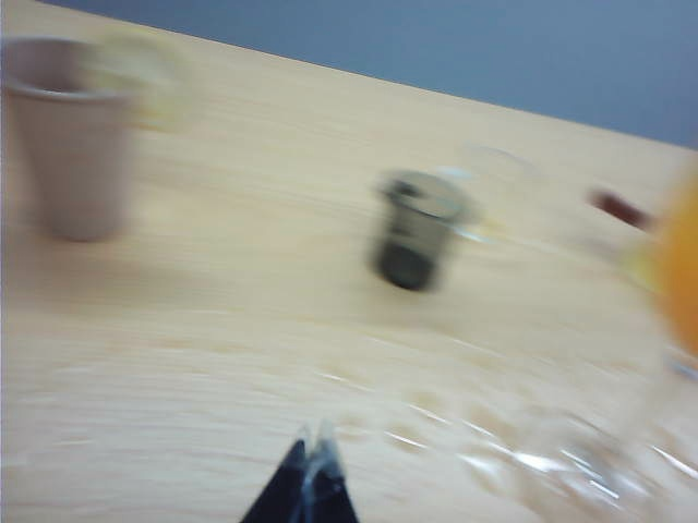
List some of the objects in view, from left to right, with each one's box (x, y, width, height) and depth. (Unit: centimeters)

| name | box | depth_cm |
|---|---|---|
| brown plastic cup | [2, 37, 129, 204] | 24.4 |
| lemon slice | [80, 29, 113, 101] | 24.8 |
| clear glass | [436, 143, 108, 101] | 51.0 |
| dark red object | [589, 191, 64, 39] | 45.6 |

